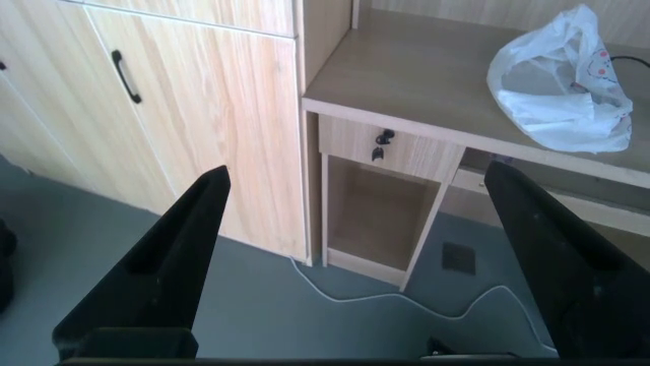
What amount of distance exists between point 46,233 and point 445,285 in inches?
53.45

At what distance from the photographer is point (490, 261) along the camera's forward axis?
1.128 m

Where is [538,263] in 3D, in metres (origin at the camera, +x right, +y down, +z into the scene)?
(0.063, 0.021, 0.098)

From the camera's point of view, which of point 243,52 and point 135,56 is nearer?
point 243,52

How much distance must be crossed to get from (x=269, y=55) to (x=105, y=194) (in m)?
0.931

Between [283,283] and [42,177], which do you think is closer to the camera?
[283,283]

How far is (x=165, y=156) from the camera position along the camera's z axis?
2.932 feet

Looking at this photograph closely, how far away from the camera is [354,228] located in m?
1.076

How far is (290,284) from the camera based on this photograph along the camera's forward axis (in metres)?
1.079

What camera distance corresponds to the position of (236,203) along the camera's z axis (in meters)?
0.945

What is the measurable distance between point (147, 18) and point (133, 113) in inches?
10.83

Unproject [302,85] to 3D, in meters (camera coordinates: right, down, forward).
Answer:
(-0.039, -0.193, 0.624)

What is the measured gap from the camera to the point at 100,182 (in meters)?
1.127

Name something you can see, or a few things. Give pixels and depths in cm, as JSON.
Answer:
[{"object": "bag", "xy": [557, 81], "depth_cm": 67.0}]

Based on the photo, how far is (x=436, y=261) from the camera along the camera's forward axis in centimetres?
112.7

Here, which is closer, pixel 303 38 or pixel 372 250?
pixel 303 38

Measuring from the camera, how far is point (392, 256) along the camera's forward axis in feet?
3.350

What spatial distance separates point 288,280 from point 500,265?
703 millimetres
